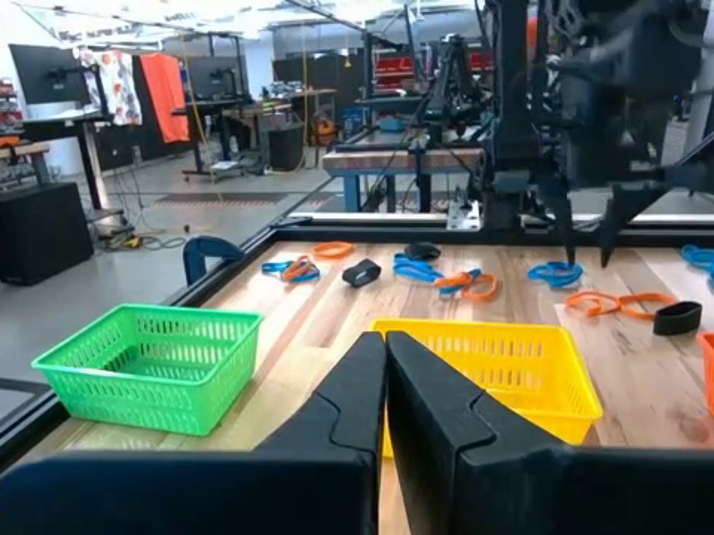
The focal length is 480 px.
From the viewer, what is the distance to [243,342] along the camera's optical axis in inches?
15.21

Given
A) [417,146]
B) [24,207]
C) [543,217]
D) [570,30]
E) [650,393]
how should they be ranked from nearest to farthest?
[650,393] → [570,30] → [543,217] → [417,146] → [24,207]

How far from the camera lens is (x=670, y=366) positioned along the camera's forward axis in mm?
414

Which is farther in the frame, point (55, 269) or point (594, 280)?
point (55, 269)

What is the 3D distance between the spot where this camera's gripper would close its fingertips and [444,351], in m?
0.294

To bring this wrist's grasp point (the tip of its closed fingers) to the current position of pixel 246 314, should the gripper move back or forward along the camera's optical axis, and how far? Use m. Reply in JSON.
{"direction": "forward", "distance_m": 0.311}

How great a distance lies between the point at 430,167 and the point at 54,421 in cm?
153.5

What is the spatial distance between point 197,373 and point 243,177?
16.739ft

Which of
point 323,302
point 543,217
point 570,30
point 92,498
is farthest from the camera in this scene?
point 543,217

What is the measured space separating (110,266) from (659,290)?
11.450ft

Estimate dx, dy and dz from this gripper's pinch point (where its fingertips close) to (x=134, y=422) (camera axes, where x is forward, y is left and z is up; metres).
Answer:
(0.260, 0.181, -0.102)

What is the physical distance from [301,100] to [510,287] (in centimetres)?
452.7

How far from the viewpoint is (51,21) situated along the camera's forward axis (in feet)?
11.153

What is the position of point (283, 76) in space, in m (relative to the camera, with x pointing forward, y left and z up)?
(4.574, 0.705, 1.819)

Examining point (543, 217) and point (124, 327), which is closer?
point (124, 327)

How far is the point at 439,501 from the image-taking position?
6.7 cm

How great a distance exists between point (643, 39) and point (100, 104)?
4073 millimetres

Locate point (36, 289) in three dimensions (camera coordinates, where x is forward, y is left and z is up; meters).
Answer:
(3.012, 2.059, -0.138)

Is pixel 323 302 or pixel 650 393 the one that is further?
pixel 323 302

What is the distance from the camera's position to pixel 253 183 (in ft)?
16.674

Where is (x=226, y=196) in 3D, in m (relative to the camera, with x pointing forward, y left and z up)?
(4.721, 1.286, 0.696)

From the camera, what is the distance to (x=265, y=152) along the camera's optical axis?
195.98 inches

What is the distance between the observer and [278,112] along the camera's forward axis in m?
4.781

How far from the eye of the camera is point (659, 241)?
0.682 m

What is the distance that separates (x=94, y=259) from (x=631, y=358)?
3.820 meters

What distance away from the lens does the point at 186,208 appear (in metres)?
4.516

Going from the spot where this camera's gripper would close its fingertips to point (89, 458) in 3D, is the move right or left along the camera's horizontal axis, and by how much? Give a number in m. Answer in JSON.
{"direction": "left", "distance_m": 0.026}
